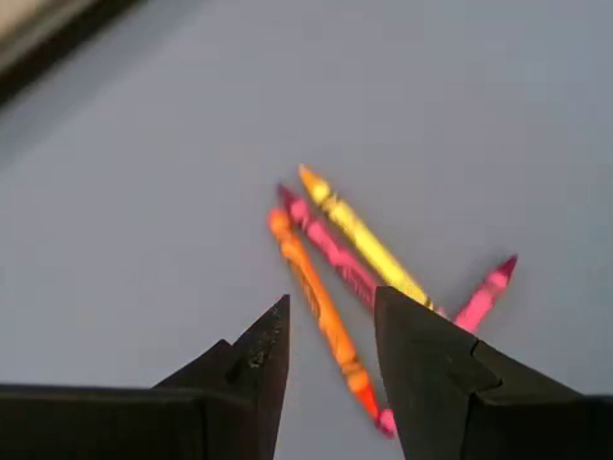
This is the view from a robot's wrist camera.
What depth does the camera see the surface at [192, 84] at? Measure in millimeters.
The surface at [192, 84] sits about 201 mm away.

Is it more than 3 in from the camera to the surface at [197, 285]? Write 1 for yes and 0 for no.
1

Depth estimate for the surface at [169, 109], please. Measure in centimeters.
Roughly 20 cm.

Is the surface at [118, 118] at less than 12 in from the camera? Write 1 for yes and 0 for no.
1

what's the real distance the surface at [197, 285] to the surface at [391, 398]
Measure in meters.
Approximately 0.11 m.

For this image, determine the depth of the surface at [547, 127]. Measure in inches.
Roughly 8 in.

